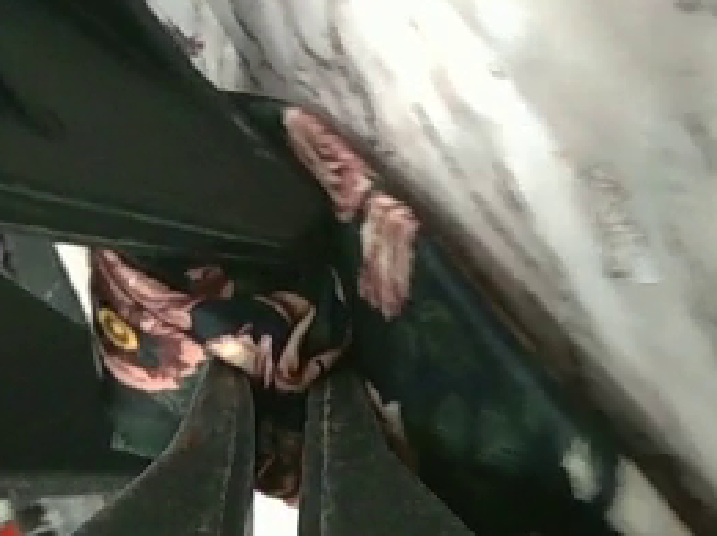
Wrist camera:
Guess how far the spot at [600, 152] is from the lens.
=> ~0.095 m
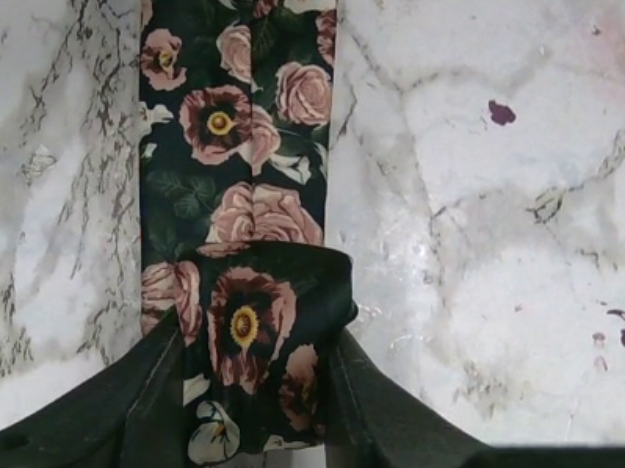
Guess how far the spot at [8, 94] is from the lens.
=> ~0.172 m
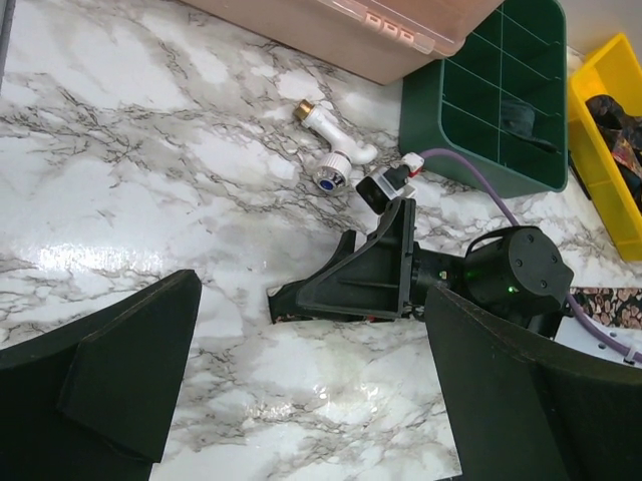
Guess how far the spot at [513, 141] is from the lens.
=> ~0.529 m
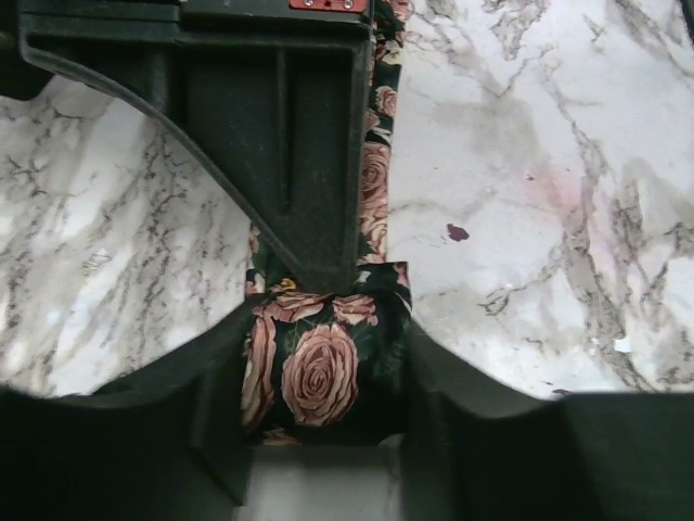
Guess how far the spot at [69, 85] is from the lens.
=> ~0.195 m
